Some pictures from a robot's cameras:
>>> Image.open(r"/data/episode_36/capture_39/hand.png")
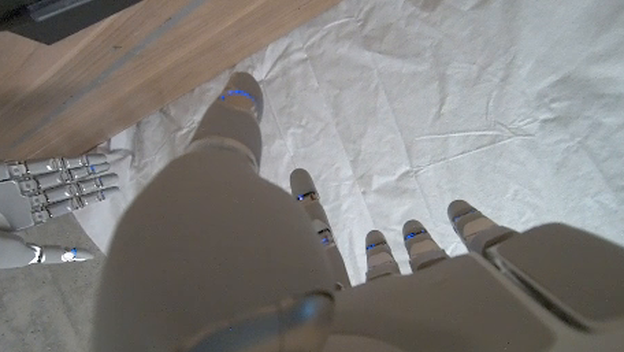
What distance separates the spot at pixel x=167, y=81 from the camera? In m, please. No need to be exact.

0.63

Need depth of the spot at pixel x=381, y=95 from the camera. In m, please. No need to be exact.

0.61

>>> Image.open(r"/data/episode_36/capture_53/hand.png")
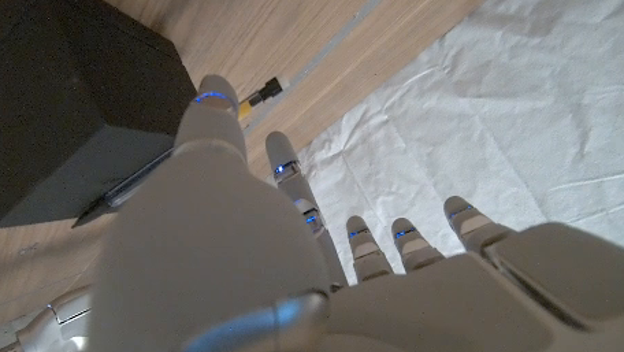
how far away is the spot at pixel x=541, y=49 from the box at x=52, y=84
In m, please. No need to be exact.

0.56

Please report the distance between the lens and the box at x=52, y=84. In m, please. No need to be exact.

0.12

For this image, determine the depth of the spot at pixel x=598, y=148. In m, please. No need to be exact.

0.43

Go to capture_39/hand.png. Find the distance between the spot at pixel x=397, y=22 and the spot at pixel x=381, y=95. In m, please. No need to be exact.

0.12

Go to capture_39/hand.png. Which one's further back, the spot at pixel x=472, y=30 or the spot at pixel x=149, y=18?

spot at pixel x=472, y=30

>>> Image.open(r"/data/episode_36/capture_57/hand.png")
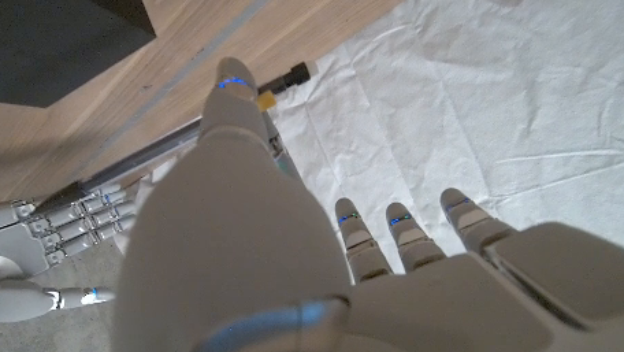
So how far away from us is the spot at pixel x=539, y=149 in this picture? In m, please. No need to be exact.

0.46

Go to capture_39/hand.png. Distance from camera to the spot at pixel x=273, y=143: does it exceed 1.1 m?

no

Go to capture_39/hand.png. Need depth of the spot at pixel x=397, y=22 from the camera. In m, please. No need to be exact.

0.58

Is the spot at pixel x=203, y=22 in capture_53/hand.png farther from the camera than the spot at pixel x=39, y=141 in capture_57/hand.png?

no

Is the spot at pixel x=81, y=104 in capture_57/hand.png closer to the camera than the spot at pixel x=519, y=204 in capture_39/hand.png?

yes

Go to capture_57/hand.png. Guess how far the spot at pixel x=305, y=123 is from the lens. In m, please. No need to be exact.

0.62

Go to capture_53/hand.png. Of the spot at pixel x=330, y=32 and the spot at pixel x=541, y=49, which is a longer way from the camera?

spot at pixel x=541, y=49

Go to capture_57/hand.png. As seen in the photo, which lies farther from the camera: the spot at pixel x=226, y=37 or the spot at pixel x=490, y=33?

spot at pixel x=490, y=33

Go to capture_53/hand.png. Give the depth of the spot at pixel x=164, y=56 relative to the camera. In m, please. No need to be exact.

0.19

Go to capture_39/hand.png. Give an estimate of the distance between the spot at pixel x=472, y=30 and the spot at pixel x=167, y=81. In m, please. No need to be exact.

0.58

